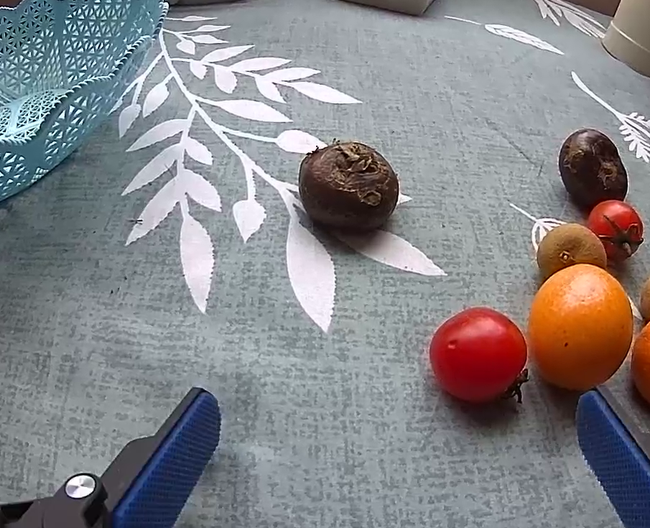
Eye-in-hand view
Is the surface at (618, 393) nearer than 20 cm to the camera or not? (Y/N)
Y
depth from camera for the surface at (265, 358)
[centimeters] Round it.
14 cm
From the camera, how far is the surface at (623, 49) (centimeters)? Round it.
35 cm
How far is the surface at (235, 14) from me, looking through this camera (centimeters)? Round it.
33 cm
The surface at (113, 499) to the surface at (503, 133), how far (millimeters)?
245 mm
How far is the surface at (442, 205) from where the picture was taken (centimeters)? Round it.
19 cm
